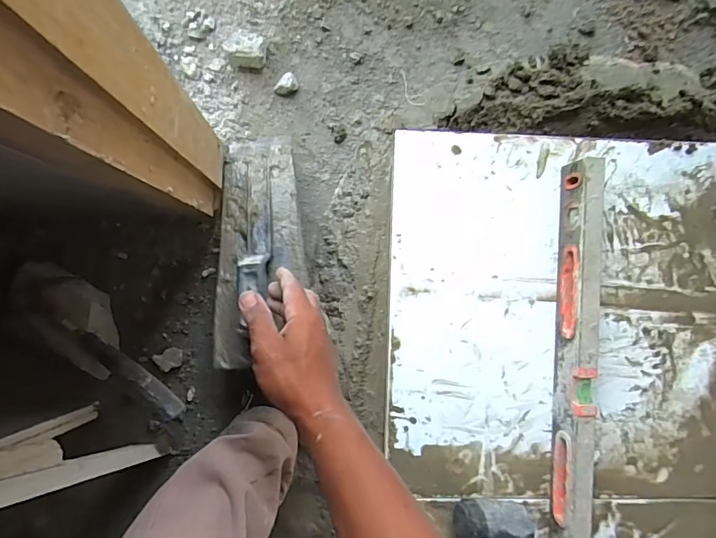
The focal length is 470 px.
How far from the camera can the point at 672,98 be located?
657 millimetres

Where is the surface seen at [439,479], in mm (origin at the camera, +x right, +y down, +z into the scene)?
(111, 287, 644)

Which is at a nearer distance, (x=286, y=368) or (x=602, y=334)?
(x=286, y=368)

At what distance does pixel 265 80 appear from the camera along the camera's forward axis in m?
0.652

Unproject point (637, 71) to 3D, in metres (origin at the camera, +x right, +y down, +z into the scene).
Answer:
(0.388, -0.275, 0.685)

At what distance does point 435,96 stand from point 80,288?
53.5 cm

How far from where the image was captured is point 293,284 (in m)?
0.459

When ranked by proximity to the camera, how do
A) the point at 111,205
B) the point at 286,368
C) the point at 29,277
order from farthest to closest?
the point at 111,205
the point at 29,277
the point at 286,368

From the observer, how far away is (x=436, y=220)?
0.640m

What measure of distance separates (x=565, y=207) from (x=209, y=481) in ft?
1.815

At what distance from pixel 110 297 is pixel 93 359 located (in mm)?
105

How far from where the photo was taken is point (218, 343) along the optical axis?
54.1 centimetres

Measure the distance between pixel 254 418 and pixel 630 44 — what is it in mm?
727

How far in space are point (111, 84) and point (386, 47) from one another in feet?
1.592

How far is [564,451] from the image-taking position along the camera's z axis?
626 millimetres

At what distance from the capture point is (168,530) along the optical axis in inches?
16.12

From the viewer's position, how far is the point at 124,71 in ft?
0.948

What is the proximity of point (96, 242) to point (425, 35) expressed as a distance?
21.39 inches

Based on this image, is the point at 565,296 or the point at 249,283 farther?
the point at 565,296

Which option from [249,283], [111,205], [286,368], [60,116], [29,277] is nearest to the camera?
[60,116]

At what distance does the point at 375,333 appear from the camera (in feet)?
2.103

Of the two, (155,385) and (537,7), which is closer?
(155,385)

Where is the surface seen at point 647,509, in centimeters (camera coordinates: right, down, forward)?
(39.9, 33.3, 66.7)
